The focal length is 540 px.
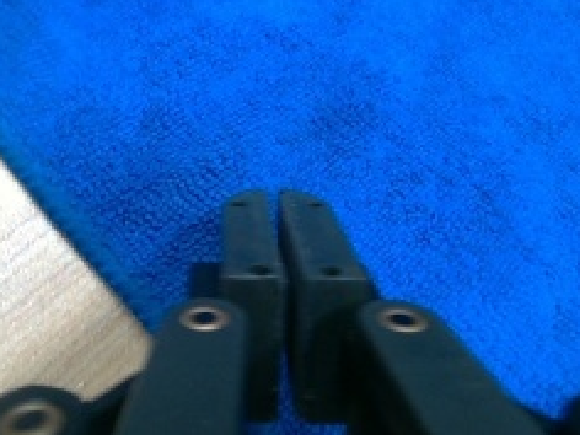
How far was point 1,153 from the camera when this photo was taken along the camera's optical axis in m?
0.100

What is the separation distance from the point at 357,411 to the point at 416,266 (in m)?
0.070

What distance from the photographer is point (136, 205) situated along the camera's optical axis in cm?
10.9

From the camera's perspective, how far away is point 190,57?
139 mm

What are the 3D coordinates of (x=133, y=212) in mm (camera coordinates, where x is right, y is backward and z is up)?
(-33, -108, 1)

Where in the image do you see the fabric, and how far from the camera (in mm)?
(436, 67), 175 mm

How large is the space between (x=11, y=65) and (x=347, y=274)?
3.46 inches

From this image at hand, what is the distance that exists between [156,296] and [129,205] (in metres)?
0.021

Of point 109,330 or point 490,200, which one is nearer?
point 109,330

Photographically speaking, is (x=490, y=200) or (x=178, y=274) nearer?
(x=178, y=274)

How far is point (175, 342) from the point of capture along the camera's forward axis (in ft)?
0.211

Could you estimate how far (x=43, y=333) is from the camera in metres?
0.105

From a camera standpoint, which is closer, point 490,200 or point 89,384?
point 89,384

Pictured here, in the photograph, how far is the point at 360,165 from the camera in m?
0.148

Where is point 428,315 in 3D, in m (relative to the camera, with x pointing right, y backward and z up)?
(0.018, -0.074, -0.013)

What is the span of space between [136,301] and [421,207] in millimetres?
84

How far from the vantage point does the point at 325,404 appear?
8.2 centimetres

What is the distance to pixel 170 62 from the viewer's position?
0.135 meters
